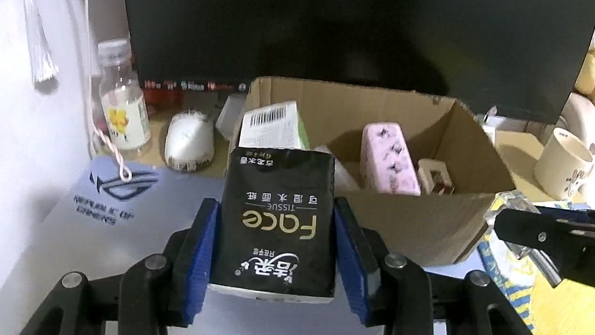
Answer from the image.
Q1. After swapping the small bottle @ (122,97) with the pink tissue pack, is the small bottle @ (122,97) on the right or left side of the pink tissue pack, as seen by the camera?
A1. right

Q2. From the viewpoint of someone facing the lens, which side is the pink tissue pack on when compared to the white mouse, left or right?
A2. left

Q3. Would the white mouse be on the right or left hand side of a person facing the camera head-on?
A3. right

